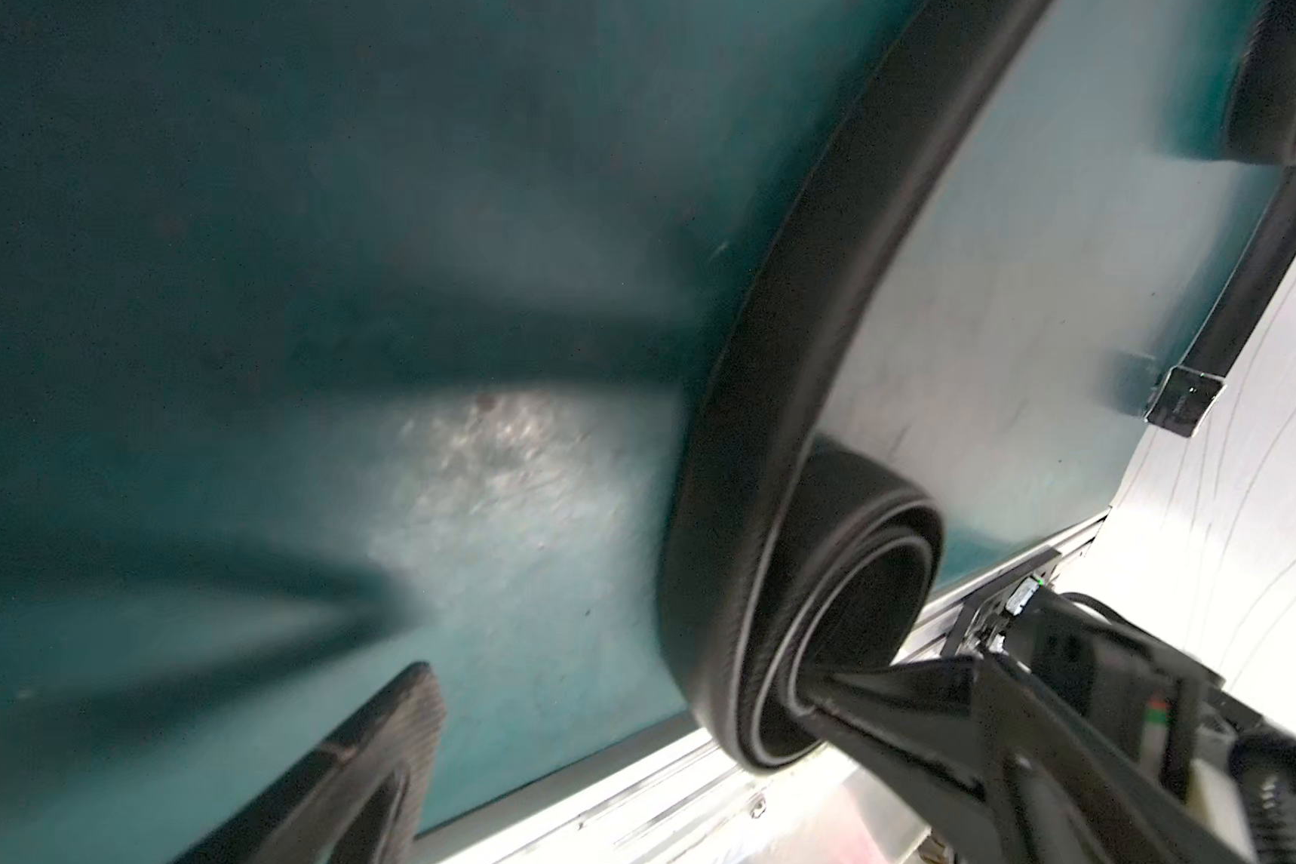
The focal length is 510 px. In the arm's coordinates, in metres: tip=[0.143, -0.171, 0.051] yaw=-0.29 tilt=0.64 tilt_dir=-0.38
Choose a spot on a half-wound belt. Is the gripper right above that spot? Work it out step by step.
Half-wound belt: pixel (722, 600)
Spot straight below the gripper: (587, 562)
Gap right in the image ≈ 0.025 m
Gap up in the image ≈ -0.009 m
Image right, in the arm's axes = (cos(yaw), sin(yaw)) = (cos(-0.29), sin(-0.29)) = (0.958, -0.286)
Image up, in the arm's axes = (-sin(yaw), cos(yaw)) = (0.286, 0.958)
Move = gap right × image right + gap up × image up = 0.025 × (0.958, -0.286) + (-0.009) × (0.286, 0.958) = (0.021, -0.016) m
New position = tip + move = (0.143, -0.171) + (0.021, -0.016) = (0.164, -0.187) m
Length of the move = √(0.021² + (-0.016)²) = 0.026 m
Lined up (within 0.02 m)? 0.026 ≥ 0.02, so no
